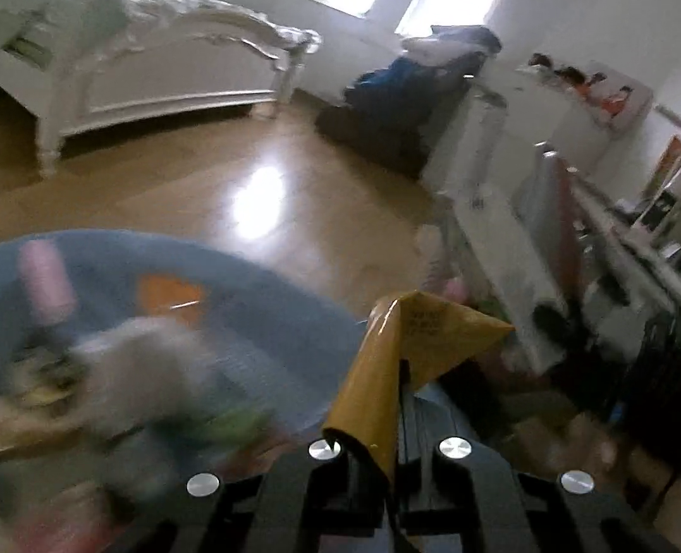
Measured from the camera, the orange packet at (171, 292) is 0.314 m away.
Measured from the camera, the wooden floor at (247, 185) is 1.761 m away.
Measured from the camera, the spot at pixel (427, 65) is 2.404 m away.
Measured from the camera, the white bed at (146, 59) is 1.296 m away.
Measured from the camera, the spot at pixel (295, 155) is 2.301 m away.
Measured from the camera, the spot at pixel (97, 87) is 1.157 m away.
